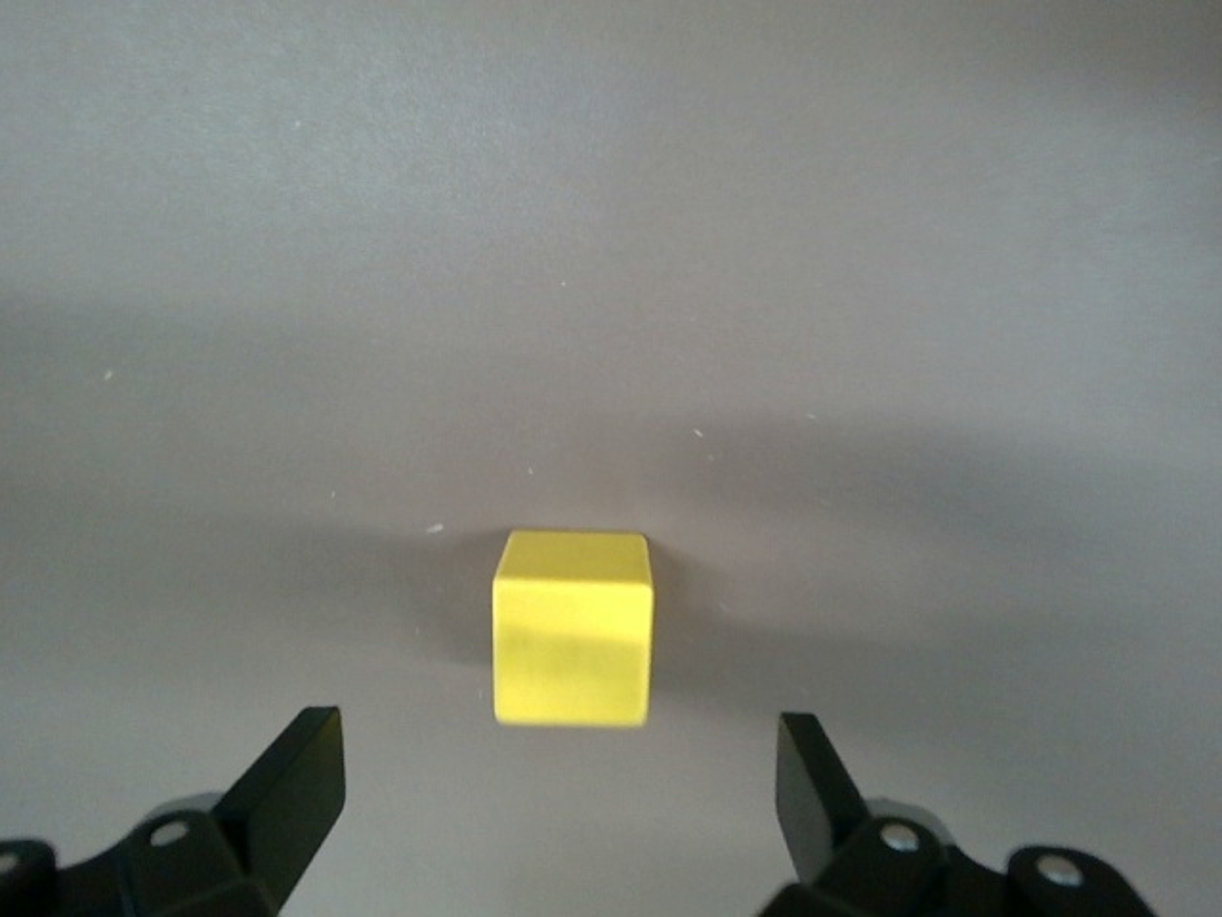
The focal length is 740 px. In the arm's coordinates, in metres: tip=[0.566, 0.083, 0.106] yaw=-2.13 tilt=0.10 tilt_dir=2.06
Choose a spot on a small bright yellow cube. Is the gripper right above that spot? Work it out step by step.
Small bright yellow cube: pixel (569, 591)
Going straight down, the gripper lands at: (589, 613)
Gap right in the image ≈ -0.006 m
Gap up in the image ≈ 0.007 m
Image right, in the arm's axes = (cos(yaw), sin(yaw)) = (cos(-2.13), sin(-2.13)) = (-0.531, -0.848)
Image up, in the arm's axes = (-sin(yaw), cos(yaw)) = (0.848, -0.531)
Move = gap right * image right + gap up * image up = -0.006 * (-0.531, -0.848) + 0.007 * (0.848, -0.531) = (0.009, 0.001) m
Goal = tip + move = (0.566, 0.083) + (0.009, 0.001) = (0.575, 0.084) m
Length of the move = sqrt(0.009^2 + 0.001^2) = 0.009 m
Lined up (within 0.02 m)? 0.009 < 0.02, so yes
